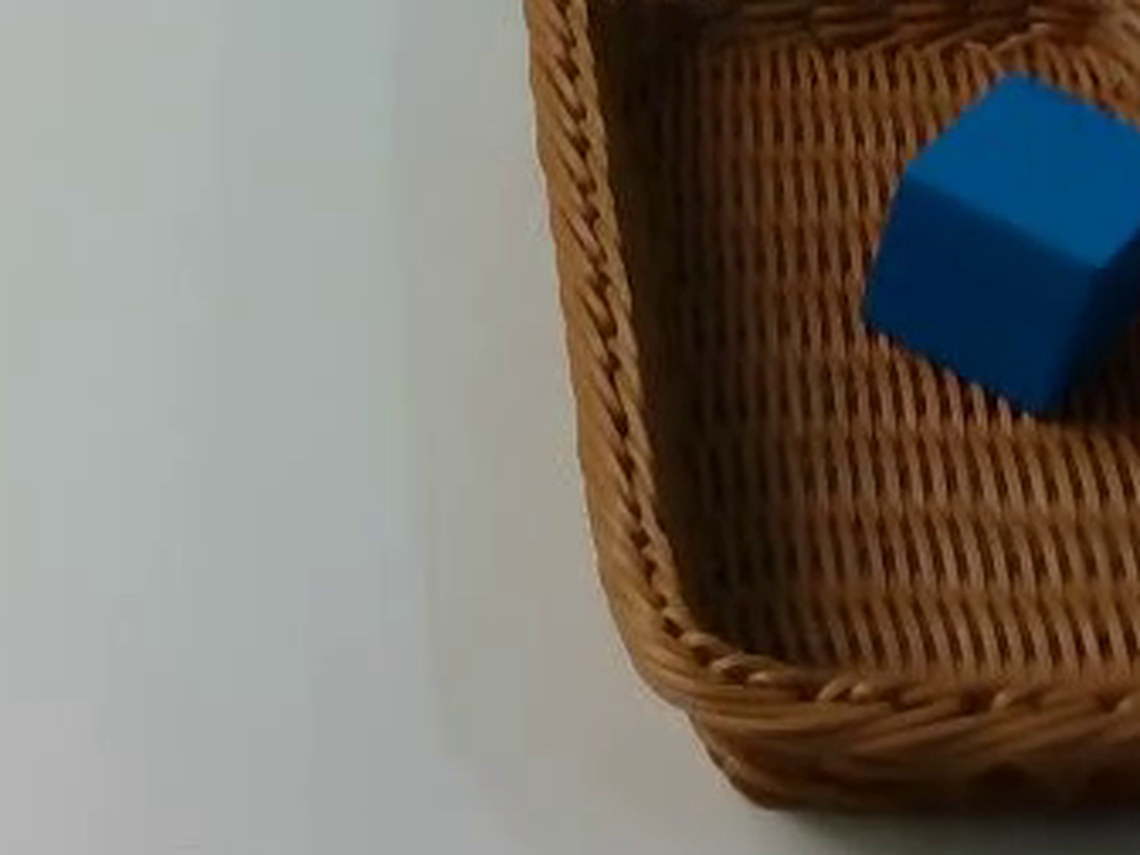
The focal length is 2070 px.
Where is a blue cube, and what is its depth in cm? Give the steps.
Pixel: (1029, 235)
Edges: (957, 370), (1089, 106)
Span in the image = √((1089 - 957)² + (370 - 106)²) = 295 px
True span ≈ 7.0 cm
Distance = focal length · true span / span in the image = 2070 · 7.0 / 295 = 49.1 cm
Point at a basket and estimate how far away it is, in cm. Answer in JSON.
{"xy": [581, 242], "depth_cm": 47.2}
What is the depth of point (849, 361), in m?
0.524
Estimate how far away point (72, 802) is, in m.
0.452
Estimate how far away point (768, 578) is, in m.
0.480
